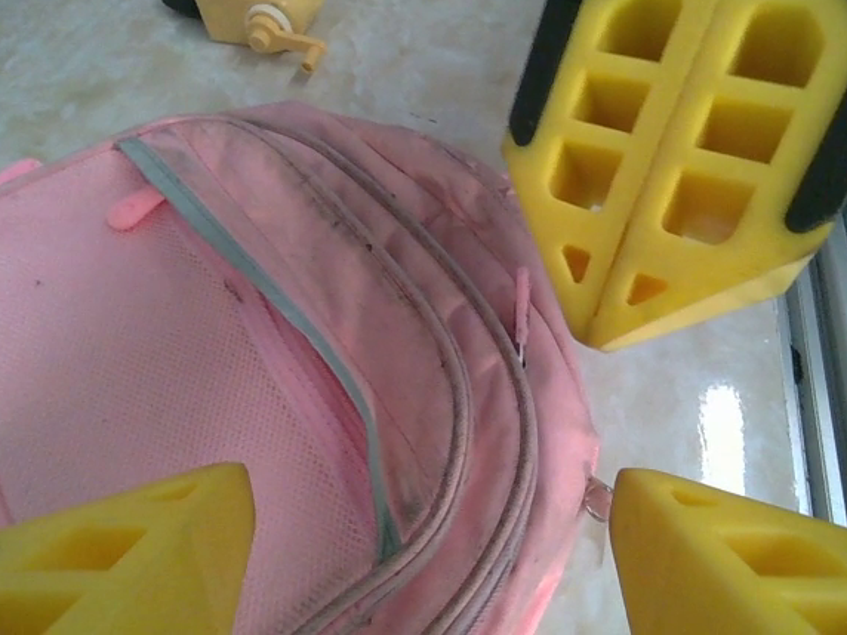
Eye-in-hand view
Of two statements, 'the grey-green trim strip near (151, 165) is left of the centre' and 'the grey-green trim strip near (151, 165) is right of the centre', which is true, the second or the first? The first
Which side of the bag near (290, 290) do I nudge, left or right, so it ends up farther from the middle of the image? Right
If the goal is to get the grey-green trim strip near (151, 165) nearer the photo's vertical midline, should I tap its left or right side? Left
